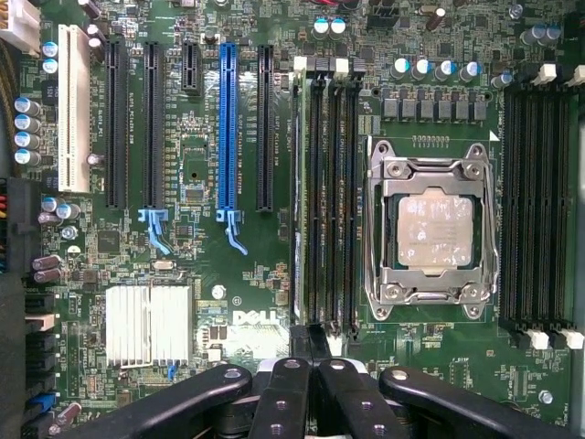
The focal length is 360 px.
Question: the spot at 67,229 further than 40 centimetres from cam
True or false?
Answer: False

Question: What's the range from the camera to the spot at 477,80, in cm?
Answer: 20.9

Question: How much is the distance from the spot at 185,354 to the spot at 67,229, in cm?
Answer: 9.5

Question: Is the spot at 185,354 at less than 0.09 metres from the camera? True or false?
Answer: False

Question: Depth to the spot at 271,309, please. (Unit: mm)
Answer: 206

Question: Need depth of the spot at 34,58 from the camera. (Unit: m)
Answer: 0.196

